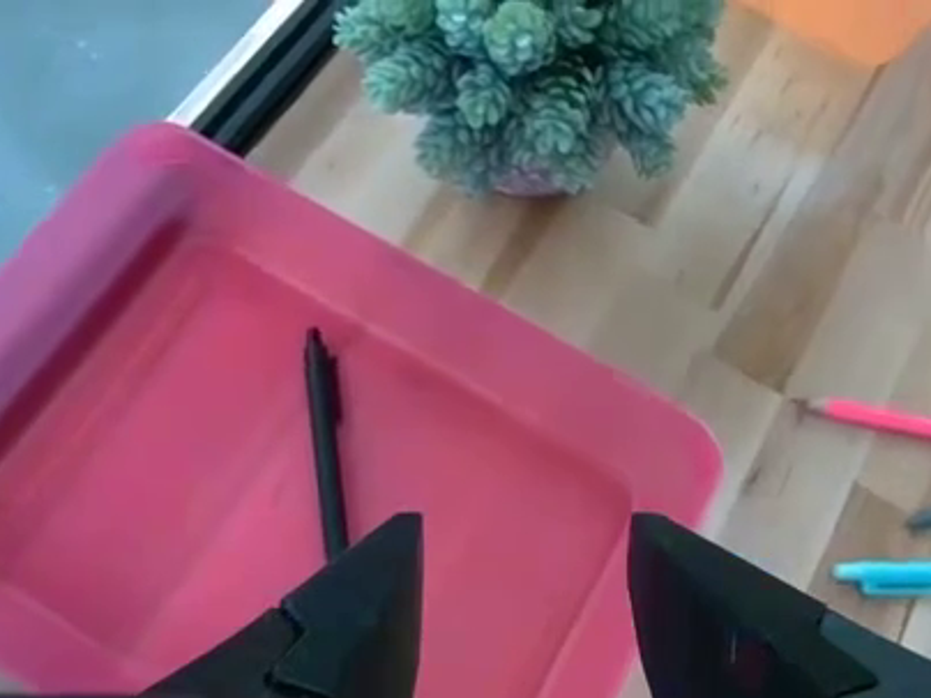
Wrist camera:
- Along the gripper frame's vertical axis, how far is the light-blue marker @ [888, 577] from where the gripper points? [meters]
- down 0.114 m
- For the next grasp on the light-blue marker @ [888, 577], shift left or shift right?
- right
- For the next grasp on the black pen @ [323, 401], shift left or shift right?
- left
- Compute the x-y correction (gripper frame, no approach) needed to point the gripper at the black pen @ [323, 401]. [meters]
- left 0.073 m and down 0.045 m
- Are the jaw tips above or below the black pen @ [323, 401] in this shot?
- below
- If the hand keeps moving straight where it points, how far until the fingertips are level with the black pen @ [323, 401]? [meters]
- approx. 0.205 m
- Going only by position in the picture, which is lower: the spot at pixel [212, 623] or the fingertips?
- the spot at pixel [212, 623]
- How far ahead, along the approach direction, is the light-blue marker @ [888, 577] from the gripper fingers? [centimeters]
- approx. 17.7 cm
